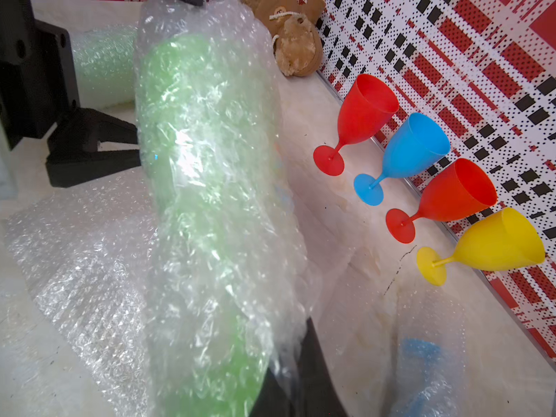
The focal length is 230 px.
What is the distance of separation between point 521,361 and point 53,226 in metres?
0.81

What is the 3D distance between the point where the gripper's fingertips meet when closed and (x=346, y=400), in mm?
308

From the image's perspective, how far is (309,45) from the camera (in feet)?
1.73

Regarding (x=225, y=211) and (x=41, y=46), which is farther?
(x=41, y=46)

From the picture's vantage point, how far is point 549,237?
418 mm

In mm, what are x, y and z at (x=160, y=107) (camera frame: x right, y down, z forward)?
(-52, -42, 107)

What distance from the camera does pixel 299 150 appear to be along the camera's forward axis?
1.622 feet

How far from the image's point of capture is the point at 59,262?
294 mm

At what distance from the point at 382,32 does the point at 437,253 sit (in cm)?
48.1

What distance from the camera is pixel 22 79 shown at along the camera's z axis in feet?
0.44

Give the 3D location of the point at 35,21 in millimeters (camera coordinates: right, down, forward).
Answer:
(-137, -99, 140)

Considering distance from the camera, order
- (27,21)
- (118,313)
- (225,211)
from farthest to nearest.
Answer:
(118,313)
(27,21)
(225,211)

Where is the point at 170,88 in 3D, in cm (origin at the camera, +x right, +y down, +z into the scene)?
(-4.8, -5.0, 10.8)

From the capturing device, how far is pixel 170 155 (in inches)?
4.03

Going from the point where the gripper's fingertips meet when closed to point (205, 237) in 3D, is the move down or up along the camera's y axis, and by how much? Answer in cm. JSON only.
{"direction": "up", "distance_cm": 3.9}

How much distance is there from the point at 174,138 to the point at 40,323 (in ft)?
0.98

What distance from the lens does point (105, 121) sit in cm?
19.1

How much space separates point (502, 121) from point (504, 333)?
39.2 centimetres

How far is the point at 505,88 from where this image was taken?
0.39m

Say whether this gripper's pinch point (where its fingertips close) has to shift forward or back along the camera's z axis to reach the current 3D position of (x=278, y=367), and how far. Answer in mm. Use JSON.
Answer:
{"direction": "back", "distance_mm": 27}

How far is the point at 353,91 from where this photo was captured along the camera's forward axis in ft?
1.19

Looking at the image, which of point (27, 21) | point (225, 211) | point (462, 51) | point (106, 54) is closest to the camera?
point (225, 211)

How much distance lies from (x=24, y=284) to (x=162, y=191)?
0.986 ft

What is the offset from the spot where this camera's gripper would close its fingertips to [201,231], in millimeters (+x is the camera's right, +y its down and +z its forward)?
(-37, -41, -1)

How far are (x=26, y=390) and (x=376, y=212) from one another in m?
0.54

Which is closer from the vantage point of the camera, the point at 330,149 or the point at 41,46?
the point at 41,46

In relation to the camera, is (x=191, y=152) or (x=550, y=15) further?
(x=550, y=15)
